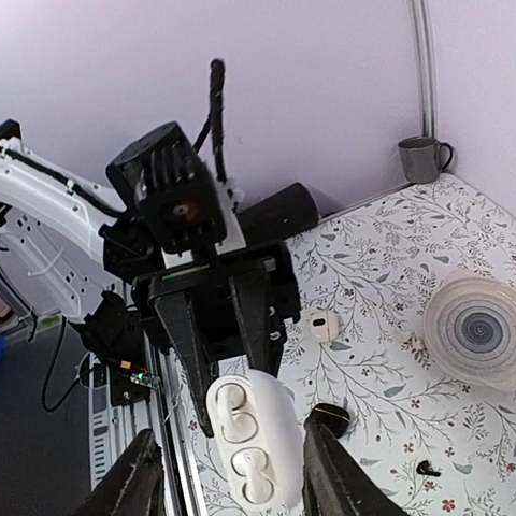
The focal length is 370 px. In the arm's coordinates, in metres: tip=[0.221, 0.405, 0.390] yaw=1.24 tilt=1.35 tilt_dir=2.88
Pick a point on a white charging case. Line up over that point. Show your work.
White charging case: at (264, 405)
Spot straight below the gripper: (278, 495)
Offset right in the image ≈ 0.001 m
Offset up in the image ≈ 0.034 m
Image right, in the arm's axes = (cos(yaw), sin(yaw)) = (cos(1.24), sin(1.24)) = (0.325, 0.946)
Image up, in the arm's axes = (-sin(yaw), cos(yaw)) = (-0.946, 0.325)
Move = offset right × image right + offset up × image up = 0.001 × (0.325, 0.946) + 0.034 × (-0.946, 0.325) = (-0.032, 0.012) m
New position = tip + move = (0.221, 0.405) + (-0.032, 0.012) = (0.189, 0.417) m
Length of the move = √((-0.032)² + 0.012²) = 0.034 m
Lined up before moving (within 0.02 m)? 0.034 ≥ 0.02, so no
